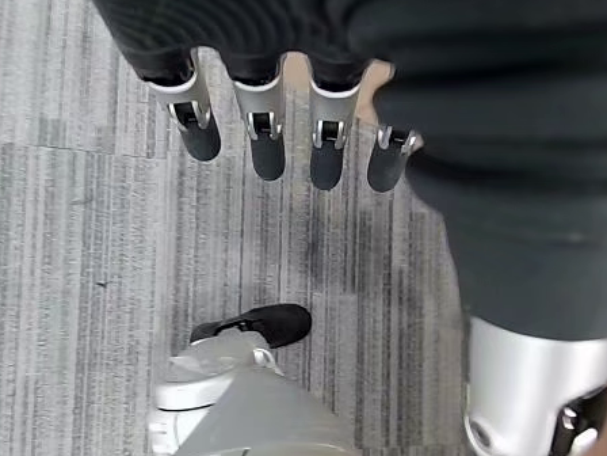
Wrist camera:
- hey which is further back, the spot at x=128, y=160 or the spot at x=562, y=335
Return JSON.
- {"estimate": "spot at x=128, y=160"}
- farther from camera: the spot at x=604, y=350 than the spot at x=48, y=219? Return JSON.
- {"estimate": false}
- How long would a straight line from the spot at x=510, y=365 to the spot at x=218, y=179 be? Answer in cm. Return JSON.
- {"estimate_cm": 61.7}
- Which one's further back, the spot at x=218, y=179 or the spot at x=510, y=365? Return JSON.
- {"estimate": "spot at x=218, y=179"}
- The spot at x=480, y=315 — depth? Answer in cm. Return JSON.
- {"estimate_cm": 7.6}
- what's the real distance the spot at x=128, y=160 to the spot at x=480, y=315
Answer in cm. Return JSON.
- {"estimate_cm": 63.9}
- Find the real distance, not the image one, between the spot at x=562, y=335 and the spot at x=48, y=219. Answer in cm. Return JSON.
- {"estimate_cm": 66.3}
